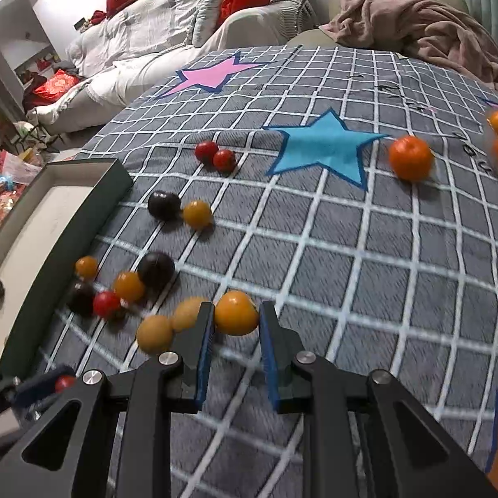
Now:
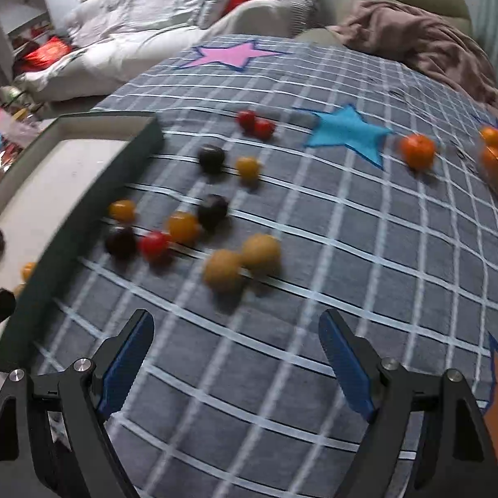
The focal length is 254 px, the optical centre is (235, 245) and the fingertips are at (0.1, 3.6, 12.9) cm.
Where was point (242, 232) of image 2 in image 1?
[185, 290]
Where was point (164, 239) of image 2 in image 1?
[115, 298]
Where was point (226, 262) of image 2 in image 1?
[157, 327]
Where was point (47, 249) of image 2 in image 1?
[21, 308]
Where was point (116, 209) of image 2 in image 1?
[79, 266]
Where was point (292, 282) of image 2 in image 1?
[233, 348]
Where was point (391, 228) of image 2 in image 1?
[368, 270]
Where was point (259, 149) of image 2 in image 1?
[218, 186]
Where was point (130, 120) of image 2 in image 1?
[97, 167]
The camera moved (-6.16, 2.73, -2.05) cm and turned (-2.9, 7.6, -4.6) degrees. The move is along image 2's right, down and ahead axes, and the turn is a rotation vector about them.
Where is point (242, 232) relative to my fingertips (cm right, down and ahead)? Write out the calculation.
In image 1: (185, 290)
Lens distortion: small
With the camera's turn undone = (185, 290) rotated by (2.9, -7.6, 4.6) degrees = (146, 273)
Shift in x = 146 - 242 = -96 px
Pixels from centre = 146 - 235 = -89 px
Depth = (focal length * move right - pixels from centre * move ahead) / shift = (254 * (-6.16) - (-89) * (-2.05)) / (-96) = (-1564.64 - 182.45) / (-96) = -1747.09 / (-96) = 18.2 cm
Right of the camera = (x - centre x) * depth / focal length = (242 - 235) * 18.2 / 254 = 0.5 cm
Down from the camera = (y - centre y) * depth / focal length = (232 - 245) * 18.2 / 254 = -0.9 cm
From the fingertips = (right, down, depth) - fingertips = (0.5, -0.9, 18.2) - (0.1, 3.6, 12.9) = (0.4, -4.5, 5.3) cm
Would closing now pinch that exact spot? no
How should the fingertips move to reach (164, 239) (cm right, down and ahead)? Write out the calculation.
In image 1: (115, 298)
Lens distortion: too large to triangulate
Depth by eye ≈ 17.2 cm
Right of the camera = (x - centre x) * depth / focal length = (164 - 235) * 17.2 / 254 = -4.8 cm
Down from the camera = (y - centre y) * depth / focal length = (239 - 245) * 17.2 / 254 = -0.4 cm
From the fingertips = (right, down, depth) - fingertips = (-4.8, -0.4, 17.2) - (0.1, 3.6, 12.9) = (-4.9, -4.0, 4.3) cm
Would closing now pinch that exact spot? no
